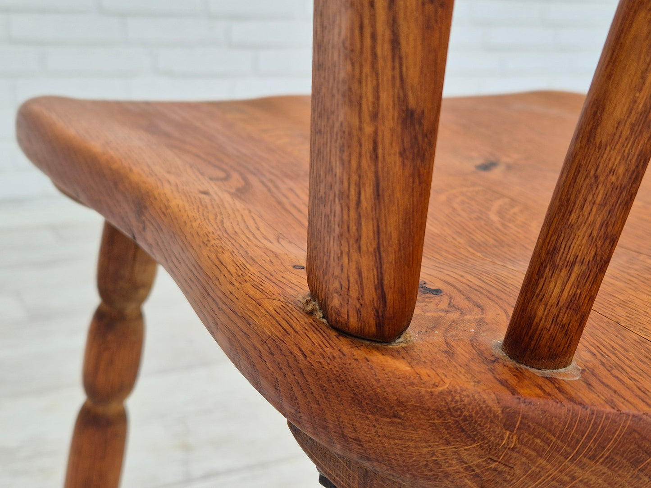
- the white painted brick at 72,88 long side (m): 0.22
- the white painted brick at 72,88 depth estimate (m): 1.92
